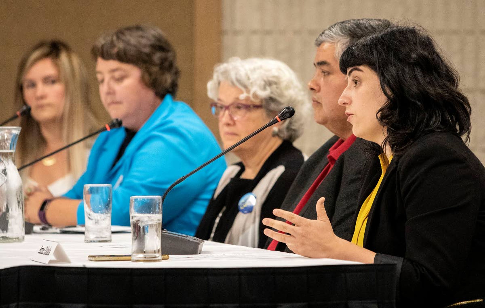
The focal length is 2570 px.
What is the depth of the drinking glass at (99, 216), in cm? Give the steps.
Opposite edges: (97, 183), (97, 242)
Real size ≈ 14.7 cm
Size in the image = 242 - 183 = 59 px
Distance from the camera = focal length * real size / size in the image = 2570 * 14.7 / 59 = 640.3 cm
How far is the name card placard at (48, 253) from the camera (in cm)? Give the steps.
Opposite edges: (34, 253), (70, 262)
Real size ≈ 8.5 cm
Size in the image = sqrt((70 - 34)^2 + (262 - 253)^2) = 37 px
Distance from the camera = focal length * real size / size in the image = 2570 * 8.5 / 37 = 590.4 cm
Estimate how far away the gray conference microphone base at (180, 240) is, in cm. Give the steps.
Opposite edges: (160, 241), (203, 243)
Real size ≈ 10.2 cm
Size in the image = sqrt((203 - 160)^2 + (243 - 241)^2) = 43 px
Distance from the camera = focal length * real size / size in the image = 2570 * 10.2 / 43 = 609.6 cm
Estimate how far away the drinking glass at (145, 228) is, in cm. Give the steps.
Opposite edges: (145, 195), (145, 261)
Real size ≈ 15.3 cm
Size in the image = 261 - 195 = 66 px
Distance from the camera = focal length * real size / size in the image = 2570 * 15.3 / 66 = 595.8 cm
